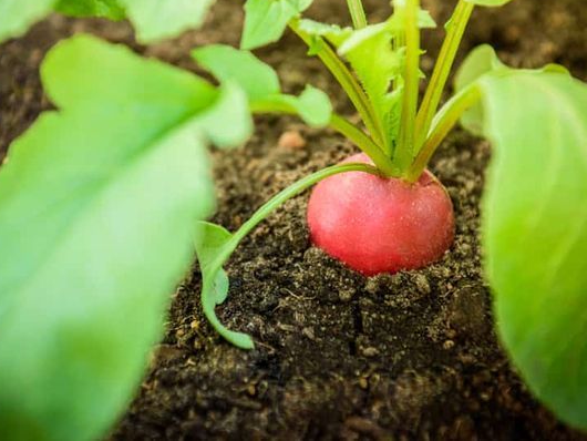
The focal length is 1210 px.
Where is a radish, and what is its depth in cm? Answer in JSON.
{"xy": [381, 219], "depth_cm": 25.4}
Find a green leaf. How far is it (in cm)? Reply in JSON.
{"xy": [261, 83], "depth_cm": 22.3}
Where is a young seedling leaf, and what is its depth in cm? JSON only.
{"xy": [227, 243], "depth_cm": 24.3}
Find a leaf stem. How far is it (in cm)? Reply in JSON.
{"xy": [410, 47], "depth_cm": 23.9}
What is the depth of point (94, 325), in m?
0.192
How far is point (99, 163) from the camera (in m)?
0.205
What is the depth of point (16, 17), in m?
0.212
